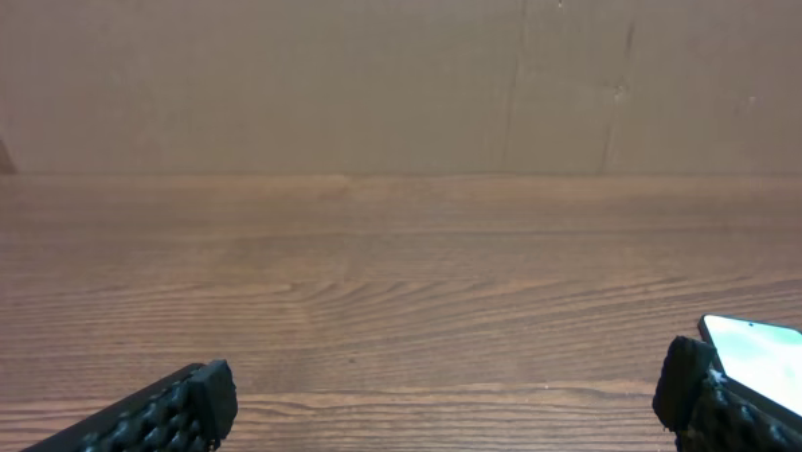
the phone lateral side = right
tool tip to the phone along axis = 17.8 cm
